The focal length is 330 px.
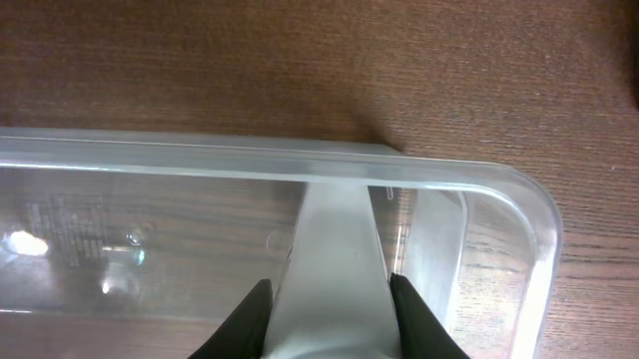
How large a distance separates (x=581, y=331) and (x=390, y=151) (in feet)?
0.555

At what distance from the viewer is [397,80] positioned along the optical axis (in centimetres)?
16.4

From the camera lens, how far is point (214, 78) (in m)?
0.164

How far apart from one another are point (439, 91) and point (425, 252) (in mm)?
86

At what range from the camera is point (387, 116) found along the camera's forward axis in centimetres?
16.8

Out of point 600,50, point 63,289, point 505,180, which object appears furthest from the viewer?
point 63,289

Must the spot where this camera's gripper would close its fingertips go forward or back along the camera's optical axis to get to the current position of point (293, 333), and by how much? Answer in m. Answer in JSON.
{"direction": "back", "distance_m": 0.029}

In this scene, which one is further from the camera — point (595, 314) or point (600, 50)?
point (595, 314)

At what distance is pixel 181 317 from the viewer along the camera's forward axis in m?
0.199

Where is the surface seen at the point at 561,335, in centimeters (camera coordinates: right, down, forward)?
(15.2, 9.8, 19.9)

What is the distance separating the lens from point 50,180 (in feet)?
0.584

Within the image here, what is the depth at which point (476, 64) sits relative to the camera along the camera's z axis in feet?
0.530

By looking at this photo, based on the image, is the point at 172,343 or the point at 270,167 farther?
the point at 172,343

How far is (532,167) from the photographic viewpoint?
0.570 feet

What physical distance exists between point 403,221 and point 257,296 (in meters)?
0.117

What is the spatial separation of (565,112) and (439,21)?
0.082m

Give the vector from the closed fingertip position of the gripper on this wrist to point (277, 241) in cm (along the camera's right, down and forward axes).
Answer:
(-2.2, 0.1, 9.0)

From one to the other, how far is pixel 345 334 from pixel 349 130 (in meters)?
0.120

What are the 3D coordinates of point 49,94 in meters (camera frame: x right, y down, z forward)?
(-0.139, -0.044, 0.167)

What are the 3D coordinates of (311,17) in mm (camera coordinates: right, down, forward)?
(-3, -78, 157)

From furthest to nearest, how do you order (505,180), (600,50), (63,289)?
(63,289) → (600,50) → (505,180)

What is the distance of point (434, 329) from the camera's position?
6.5 centimetres

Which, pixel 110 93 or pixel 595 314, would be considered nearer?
pixel 110 93

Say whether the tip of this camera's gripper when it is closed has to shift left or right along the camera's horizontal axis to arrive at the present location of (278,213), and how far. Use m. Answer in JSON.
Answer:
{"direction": "left", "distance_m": 0.021}

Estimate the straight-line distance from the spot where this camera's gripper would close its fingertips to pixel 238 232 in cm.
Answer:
10.0

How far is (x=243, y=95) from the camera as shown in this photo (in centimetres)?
16.6

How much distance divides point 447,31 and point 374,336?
0.149 meters
